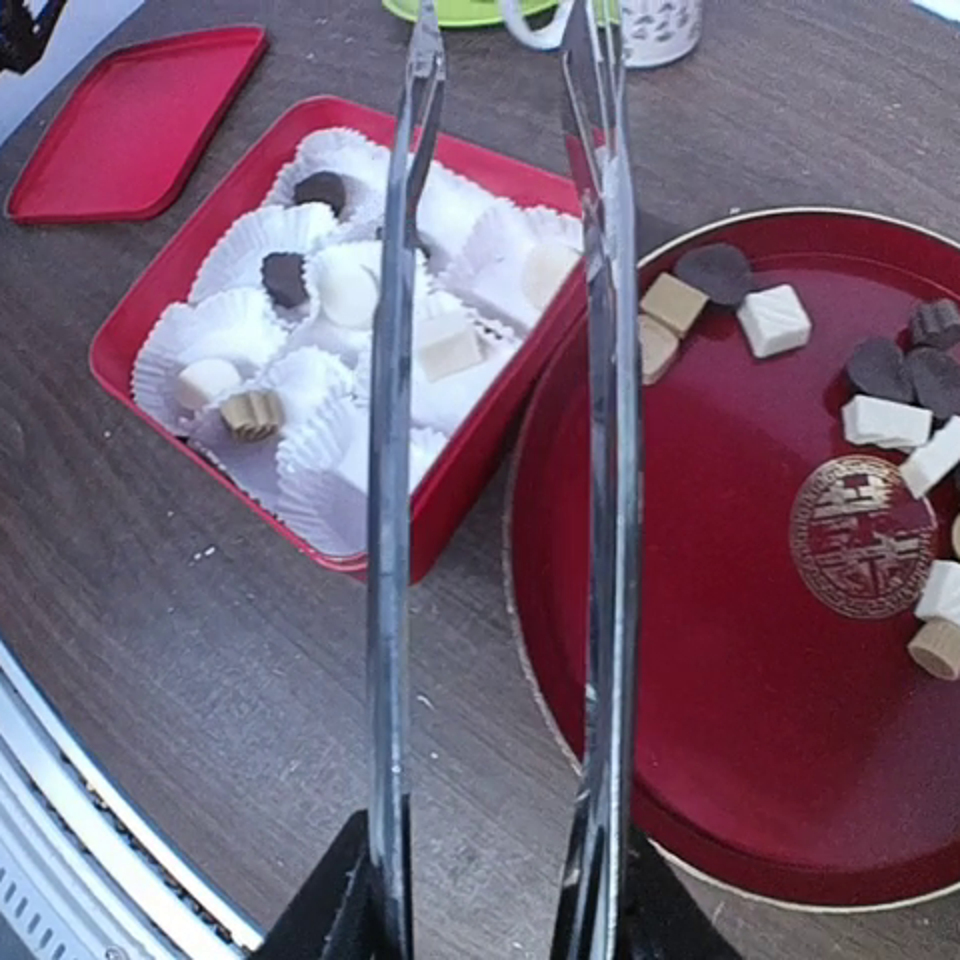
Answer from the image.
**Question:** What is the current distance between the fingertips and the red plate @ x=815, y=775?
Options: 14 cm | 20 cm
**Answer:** 20 cm

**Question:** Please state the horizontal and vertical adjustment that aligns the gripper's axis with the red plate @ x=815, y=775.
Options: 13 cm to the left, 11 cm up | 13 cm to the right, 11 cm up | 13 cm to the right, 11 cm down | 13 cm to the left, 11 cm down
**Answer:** 13 cm to the right, 11 cm down

